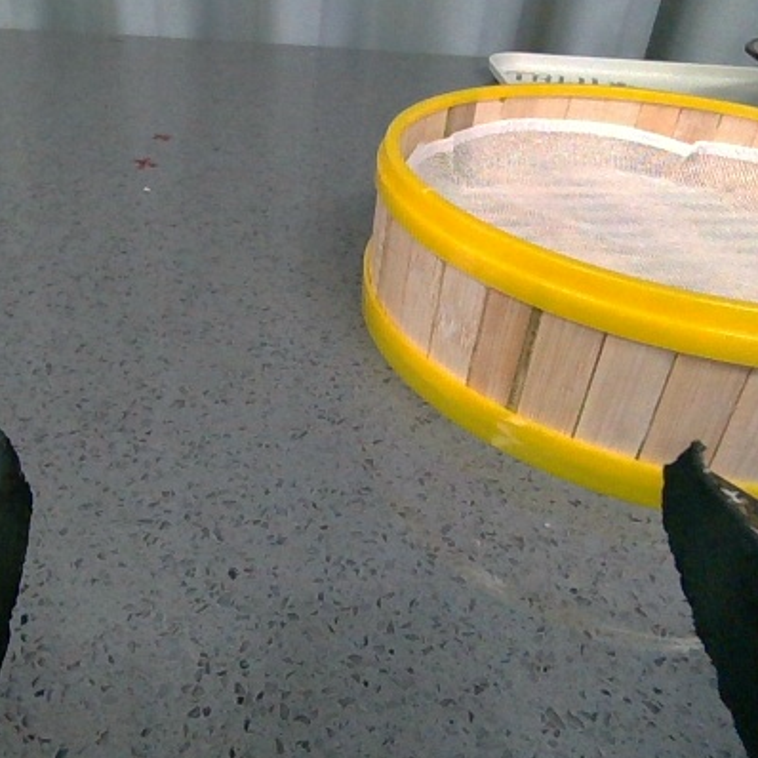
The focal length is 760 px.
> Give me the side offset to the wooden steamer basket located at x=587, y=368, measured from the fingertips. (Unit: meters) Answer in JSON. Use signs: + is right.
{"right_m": 0.078}
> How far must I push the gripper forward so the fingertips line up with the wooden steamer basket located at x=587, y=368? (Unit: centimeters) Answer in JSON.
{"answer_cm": 9.7}
